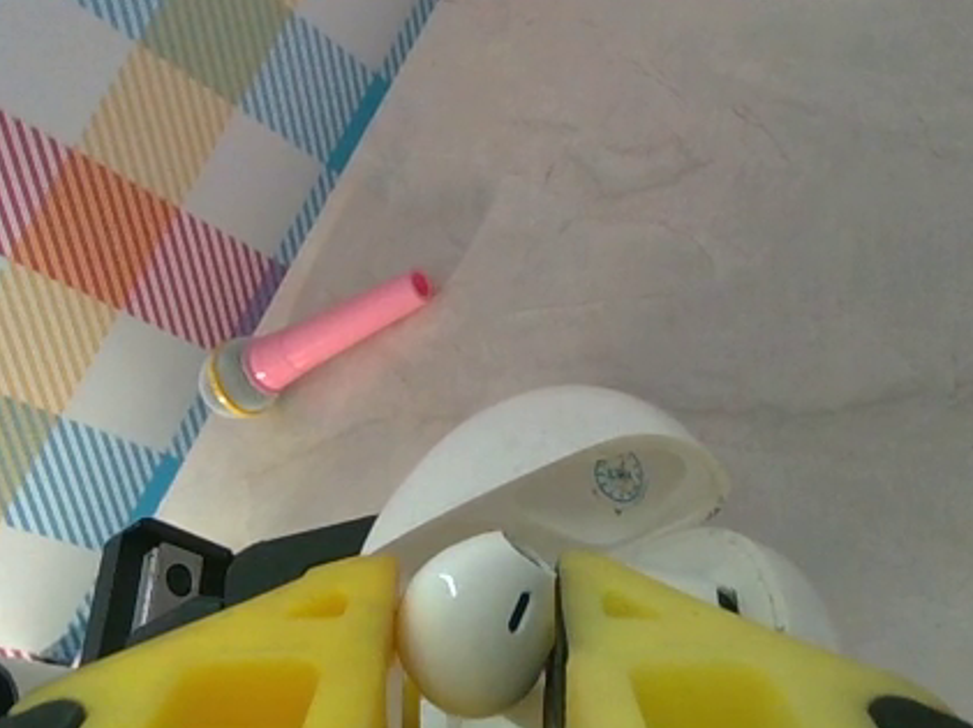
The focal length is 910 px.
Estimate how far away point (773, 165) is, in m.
0.401
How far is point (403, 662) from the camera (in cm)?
8.3
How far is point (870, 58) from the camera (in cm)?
39.0
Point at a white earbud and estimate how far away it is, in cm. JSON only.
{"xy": [470, 615], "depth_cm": 8.0}
